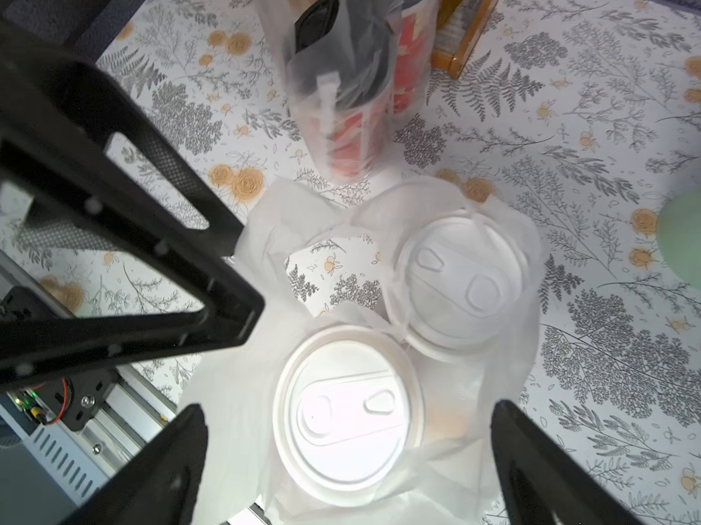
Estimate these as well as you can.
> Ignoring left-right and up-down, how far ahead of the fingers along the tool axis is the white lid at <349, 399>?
Something like 6.6 centimetres.
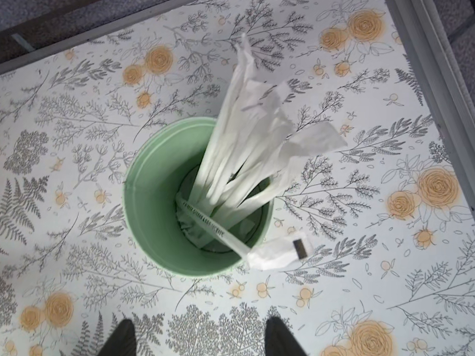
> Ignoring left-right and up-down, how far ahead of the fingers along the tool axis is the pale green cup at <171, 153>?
Something like 15.8 centimetres.
